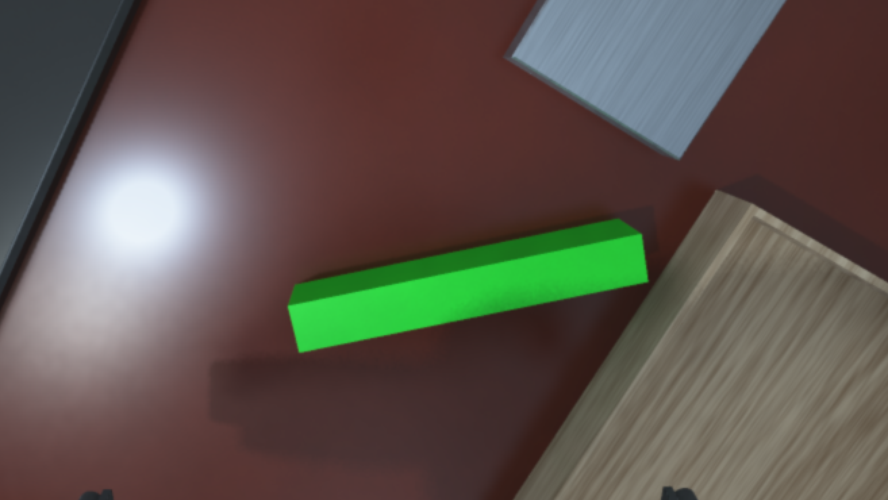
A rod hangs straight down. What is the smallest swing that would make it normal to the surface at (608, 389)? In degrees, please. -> 90 degrees.
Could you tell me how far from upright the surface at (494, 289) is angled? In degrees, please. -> 90 degrees.
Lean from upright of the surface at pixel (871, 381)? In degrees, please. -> 90 degrees.
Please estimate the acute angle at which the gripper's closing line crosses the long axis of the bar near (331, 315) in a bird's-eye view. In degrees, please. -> 11 degrees.
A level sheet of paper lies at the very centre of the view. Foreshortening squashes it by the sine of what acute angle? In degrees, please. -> 74 degrees.
